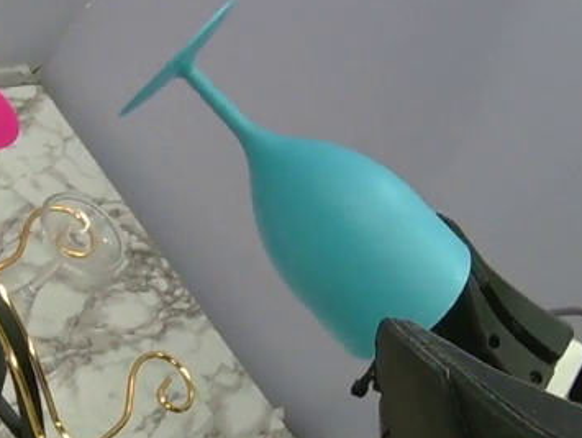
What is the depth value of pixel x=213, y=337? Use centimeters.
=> 94.8
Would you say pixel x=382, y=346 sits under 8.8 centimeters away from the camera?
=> No
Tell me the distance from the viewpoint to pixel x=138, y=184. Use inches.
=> 39.2
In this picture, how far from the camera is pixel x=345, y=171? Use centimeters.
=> 29.9
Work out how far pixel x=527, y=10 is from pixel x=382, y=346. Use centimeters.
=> 70.4
